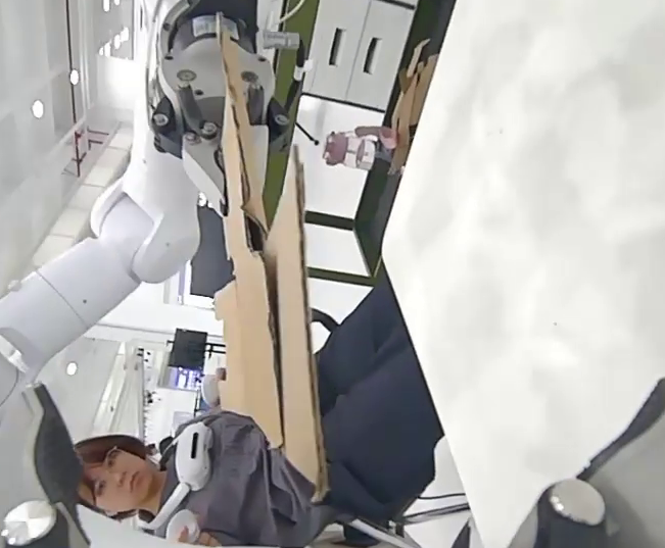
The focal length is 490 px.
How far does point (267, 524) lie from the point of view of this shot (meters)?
0.909

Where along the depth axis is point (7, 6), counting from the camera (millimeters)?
5453

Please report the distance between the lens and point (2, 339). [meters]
0.505

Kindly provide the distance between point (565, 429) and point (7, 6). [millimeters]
7020

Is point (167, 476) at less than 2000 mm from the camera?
Yes

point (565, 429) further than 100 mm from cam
Yes

